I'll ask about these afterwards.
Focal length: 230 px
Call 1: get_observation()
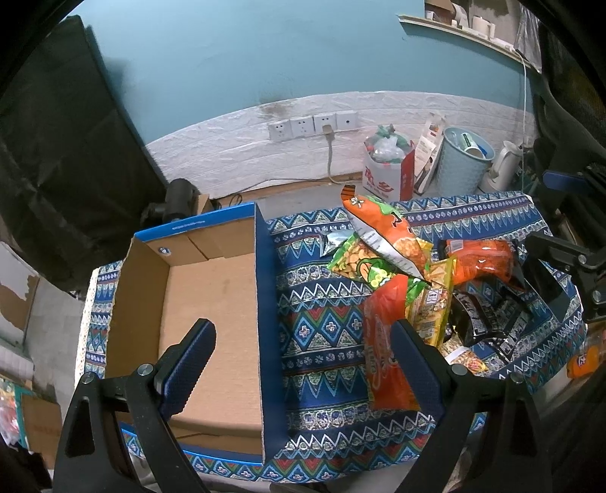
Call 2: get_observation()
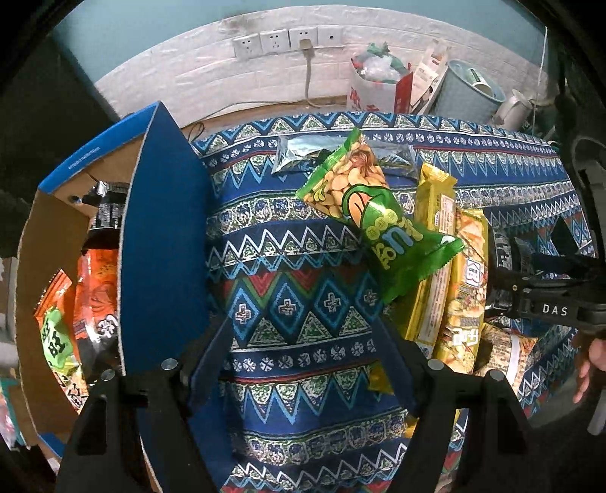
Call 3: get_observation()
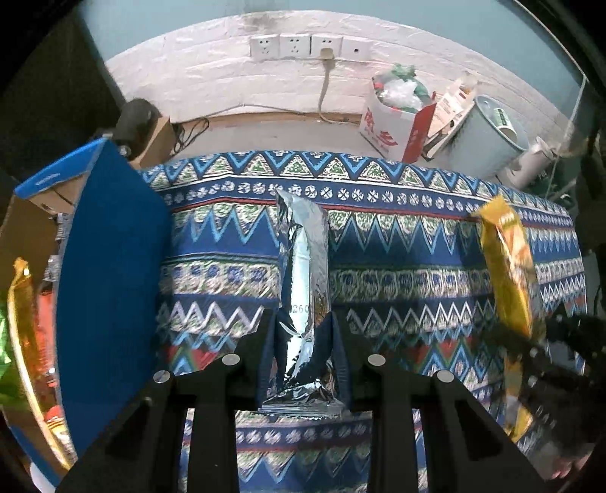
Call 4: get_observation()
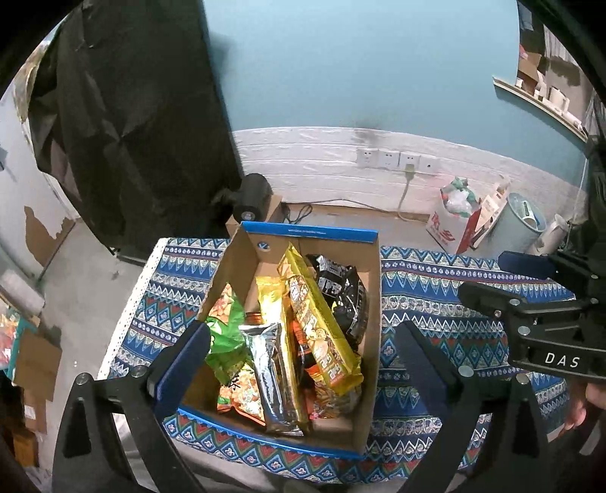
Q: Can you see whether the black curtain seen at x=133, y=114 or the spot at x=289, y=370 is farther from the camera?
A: black curtain seen at x=133, y=114
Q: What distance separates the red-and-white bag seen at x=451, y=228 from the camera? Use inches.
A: 28.8
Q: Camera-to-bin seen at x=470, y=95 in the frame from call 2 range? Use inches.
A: 17.5
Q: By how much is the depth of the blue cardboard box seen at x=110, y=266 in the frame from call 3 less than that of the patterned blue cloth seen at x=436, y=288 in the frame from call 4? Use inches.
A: 10.5
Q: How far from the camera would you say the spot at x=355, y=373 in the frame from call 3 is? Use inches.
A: 2.9
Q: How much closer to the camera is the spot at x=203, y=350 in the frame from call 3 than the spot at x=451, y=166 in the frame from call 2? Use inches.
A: 2.9
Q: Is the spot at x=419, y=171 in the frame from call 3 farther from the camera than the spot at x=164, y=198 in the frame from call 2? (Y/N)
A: Y.
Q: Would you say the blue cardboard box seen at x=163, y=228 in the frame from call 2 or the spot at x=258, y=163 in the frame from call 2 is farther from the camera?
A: spot at x=258, y=163 in the frame from call 2
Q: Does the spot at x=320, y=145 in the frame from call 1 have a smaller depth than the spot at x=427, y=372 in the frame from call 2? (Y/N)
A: N.
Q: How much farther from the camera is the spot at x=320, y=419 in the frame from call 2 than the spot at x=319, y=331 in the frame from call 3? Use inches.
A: 1.5
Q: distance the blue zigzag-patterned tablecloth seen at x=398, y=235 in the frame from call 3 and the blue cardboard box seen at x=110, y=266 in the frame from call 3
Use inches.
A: 9.0
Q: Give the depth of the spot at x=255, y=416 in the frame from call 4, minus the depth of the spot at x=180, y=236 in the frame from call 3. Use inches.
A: 2.1
